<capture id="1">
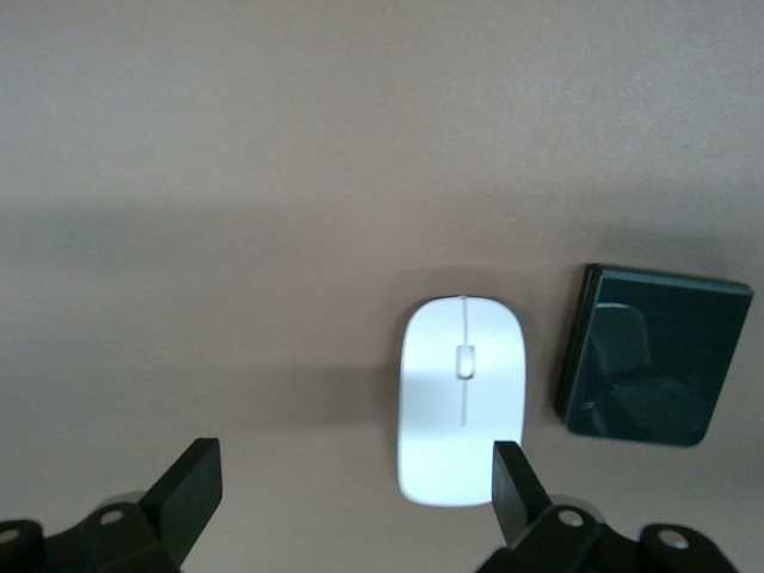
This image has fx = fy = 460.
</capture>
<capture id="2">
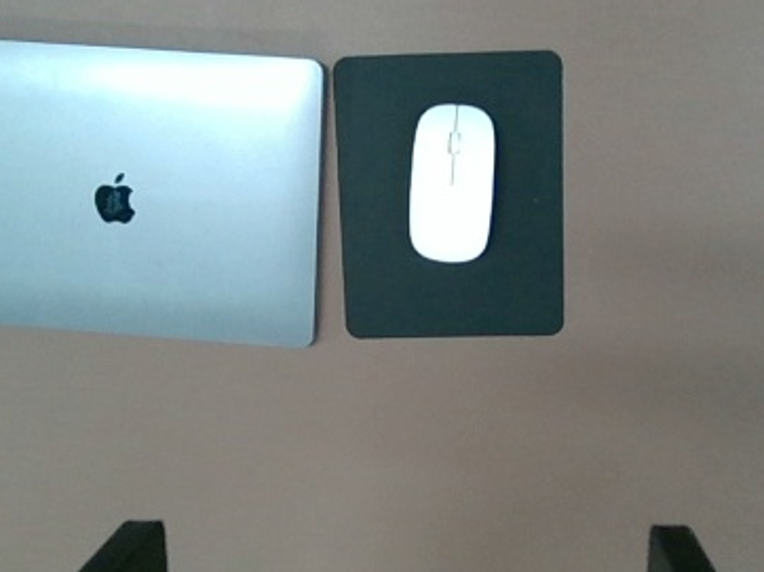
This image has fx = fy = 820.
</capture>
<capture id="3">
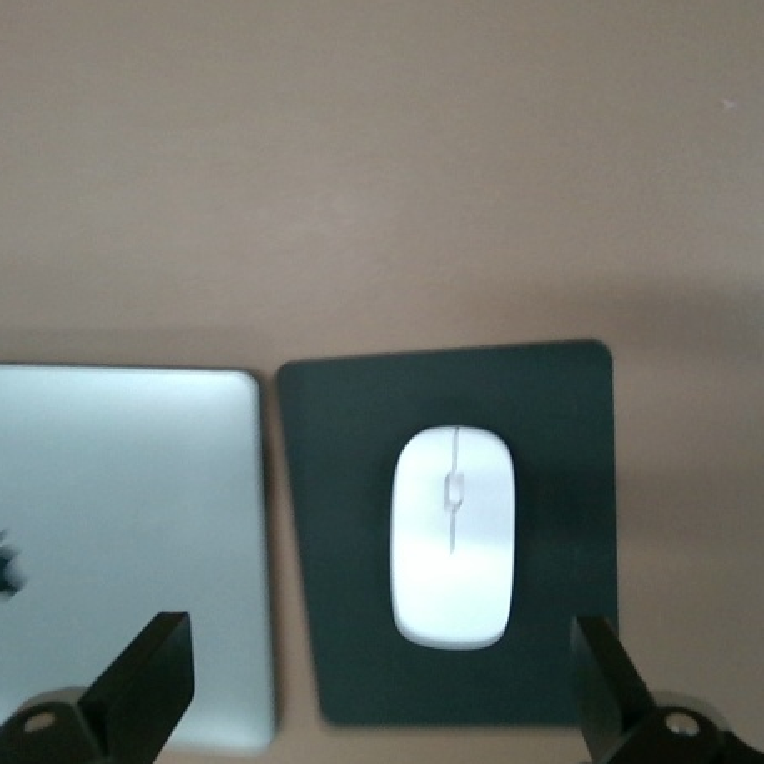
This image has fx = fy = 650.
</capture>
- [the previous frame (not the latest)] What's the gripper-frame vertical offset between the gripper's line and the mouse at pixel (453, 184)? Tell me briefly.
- Shift 7.7 centimetres up to line up.
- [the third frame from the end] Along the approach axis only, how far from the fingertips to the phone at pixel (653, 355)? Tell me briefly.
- The phone at pixel (653, 355) is 5.3 centimetres ahead.
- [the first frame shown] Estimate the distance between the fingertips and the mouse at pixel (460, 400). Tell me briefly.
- Around 6.2 centimetres to the mouse at pixel (460, 400).
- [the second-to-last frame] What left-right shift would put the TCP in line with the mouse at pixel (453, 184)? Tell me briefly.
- Around 0.6 centimetres to the right.
